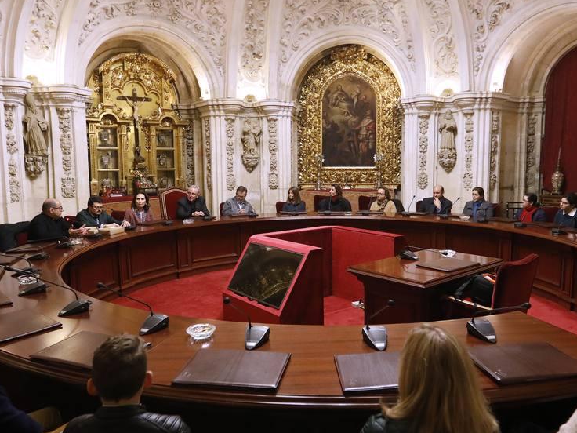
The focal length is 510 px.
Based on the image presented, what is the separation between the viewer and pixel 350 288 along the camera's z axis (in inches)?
240

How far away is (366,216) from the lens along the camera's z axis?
7.95 meters

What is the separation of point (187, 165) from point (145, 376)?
34.9 ft

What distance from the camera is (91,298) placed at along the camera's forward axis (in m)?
3.40

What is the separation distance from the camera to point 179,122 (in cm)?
1178

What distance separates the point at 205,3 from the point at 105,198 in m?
4.51

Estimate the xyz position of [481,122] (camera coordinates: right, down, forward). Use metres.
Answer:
(3.84, -1.86, 10.00)

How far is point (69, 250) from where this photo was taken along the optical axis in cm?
521

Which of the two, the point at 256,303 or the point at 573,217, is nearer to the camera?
the point at 256,303

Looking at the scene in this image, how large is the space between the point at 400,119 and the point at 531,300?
6340mm

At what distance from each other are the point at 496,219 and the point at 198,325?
576 centimetres

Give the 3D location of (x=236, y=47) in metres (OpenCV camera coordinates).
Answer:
(-1.11, -3.61, 10.83)

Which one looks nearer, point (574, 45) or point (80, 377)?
point (80, 377)

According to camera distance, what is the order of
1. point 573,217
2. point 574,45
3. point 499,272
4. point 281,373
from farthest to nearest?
point 574,45 > point 573,217 > point 499,272 > point 281,373

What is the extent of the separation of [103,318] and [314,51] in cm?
949

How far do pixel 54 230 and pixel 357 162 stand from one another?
7438 mm

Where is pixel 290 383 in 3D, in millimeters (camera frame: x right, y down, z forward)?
(10, 707, 2161)

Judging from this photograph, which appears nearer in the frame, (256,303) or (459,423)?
(459,423)

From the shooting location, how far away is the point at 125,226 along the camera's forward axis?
22.6 ft

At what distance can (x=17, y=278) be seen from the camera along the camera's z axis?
403 centimetres

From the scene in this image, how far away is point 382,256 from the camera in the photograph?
559 centimetres

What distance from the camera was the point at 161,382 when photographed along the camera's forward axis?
219 centimetres

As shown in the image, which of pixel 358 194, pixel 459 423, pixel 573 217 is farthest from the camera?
pixel 358 194
